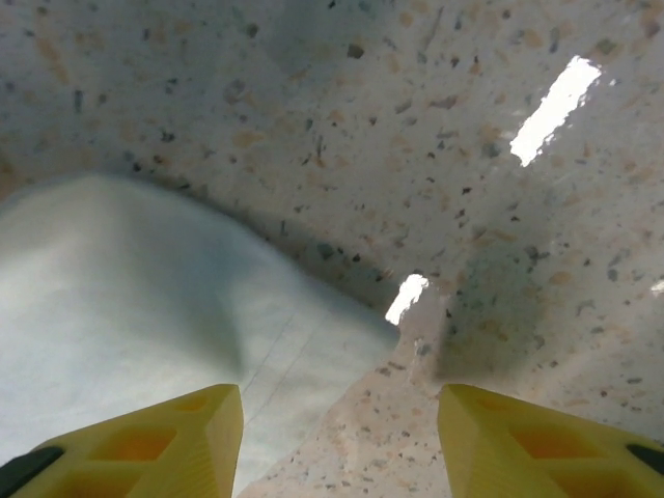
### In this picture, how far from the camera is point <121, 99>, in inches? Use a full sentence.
The distance between the lens and point <121, 99> is 2.9 in.

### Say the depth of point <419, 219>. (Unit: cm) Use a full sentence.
The distance from the camera to point <419, 219> is 7.8 cm.

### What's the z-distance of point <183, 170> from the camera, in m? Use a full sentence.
From where the picture was taken, point <183, 170> is about 0.080 m away.

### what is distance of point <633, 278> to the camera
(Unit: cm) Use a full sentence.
In camera coordinates, point <633, 278> has a depth of 7.8 cm.

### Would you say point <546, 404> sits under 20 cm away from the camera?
yes

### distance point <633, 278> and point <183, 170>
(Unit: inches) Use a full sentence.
Going straight from point <633, 278> to point <183, 170> covers 3.6 in.

